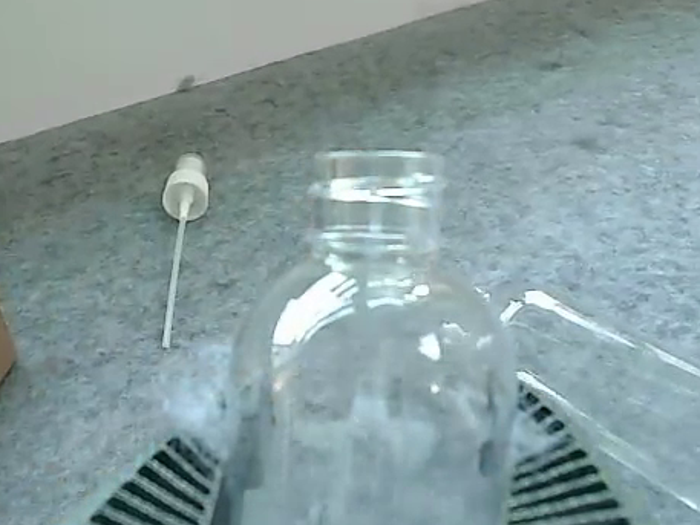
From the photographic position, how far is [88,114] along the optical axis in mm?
450

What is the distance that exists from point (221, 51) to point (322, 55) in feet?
0.252

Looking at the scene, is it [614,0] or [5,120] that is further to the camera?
[614,0]

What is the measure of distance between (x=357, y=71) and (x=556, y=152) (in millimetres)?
162

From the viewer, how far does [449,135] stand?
0.424m

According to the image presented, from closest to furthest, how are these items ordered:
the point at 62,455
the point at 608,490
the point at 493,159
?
1. the point at 608,490
2. the point at 62,455
3. the point at 493,159

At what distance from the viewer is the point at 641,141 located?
41.3cm

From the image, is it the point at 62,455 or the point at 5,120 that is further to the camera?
the point at 5,120

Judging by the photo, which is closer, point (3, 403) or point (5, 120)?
point (3, 403)

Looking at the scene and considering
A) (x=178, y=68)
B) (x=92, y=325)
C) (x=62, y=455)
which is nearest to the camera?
(x=62, y=455)

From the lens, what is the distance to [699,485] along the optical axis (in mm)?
234

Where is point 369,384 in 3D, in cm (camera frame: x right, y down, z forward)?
(0.3, 1.8, 10.2)

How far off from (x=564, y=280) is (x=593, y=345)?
41 millimetres

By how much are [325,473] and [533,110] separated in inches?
15.17

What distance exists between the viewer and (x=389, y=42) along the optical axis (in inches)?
21.03

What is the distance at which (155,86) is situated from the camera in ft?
1.542

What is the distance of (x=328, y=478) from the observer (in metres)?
0.102

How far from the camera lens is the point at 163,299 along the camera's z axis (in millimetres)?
309

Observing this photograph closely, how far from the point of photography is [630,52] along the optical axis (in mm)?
512

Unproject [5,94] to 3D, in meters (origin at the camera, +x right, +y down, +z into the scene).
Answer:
(-0.211, -0.103, 0.417)

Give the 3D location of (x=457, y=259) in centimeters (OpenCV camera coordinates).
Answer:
(5.0, -0.1, 32.9)

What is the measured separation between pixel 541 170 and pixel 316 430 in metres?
0.318

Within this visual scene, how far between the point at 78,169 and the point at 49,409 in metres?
0.185
